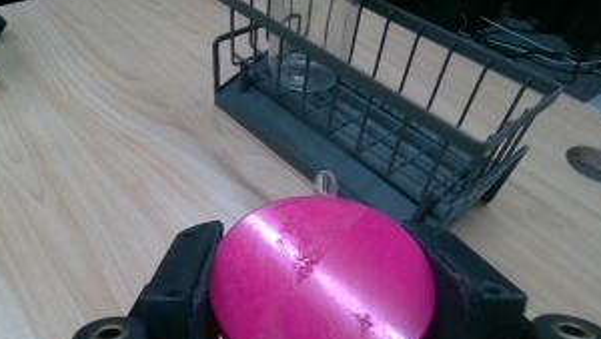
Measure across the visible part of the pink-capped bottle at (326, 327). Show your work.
Physical size ≈ 3.2 cm
Opposite edges: (219, 323), (425, 332)
Size in the image = √((425 - 219)² + (332 - 323)²) = 206 px
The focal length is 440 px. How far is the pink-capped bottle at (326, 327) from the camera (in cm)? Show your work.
Depth = focal length · physical size / size in the image = 440 · 3.2 / 206 = 6.8 cm
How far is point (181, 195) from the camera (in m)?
0.321
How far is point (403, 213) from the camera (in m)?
0.298
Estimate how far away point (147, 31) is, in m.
0.477
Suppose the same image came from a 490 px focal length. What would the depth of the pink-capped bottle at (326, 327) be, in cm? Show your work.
Depth = focal length · physical size / size in the image = 490 · 3.2 / 206 = 7.6 cm
